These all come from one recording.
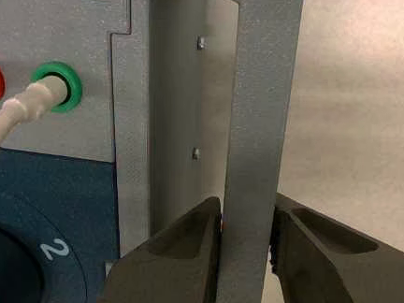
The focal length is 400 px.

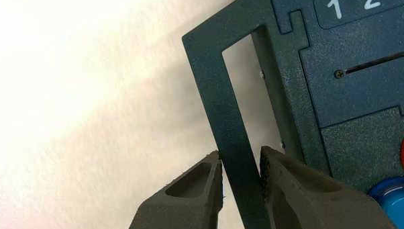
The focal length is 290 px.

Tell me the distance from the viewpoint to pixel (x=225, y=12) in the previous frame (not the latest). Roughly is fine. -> ~18 centimetres
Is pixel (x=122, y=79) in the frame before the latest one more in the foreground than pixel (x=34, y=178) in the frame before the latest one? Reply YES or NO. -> YES
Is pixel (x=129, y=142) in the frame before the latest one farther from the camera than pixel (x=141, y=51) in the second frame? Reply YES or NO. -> NO
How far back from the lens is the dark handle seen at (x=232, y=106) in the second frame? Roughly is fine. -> ~13 centimetres
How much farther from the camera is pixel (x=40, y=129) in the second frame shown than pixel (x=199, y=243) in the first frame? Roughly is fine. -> 14 centimetres
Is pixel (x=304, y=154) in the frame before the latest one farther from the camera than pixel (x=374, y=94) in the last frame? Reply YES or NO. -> YES
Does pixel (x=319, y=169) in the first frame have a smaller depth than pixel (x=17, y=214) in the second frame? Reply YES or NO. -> YES
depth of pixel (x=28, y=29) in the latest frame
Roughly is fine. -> ~22 centimetres
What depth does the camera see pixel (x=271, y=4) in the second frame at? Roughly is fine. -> ~12 centimetres
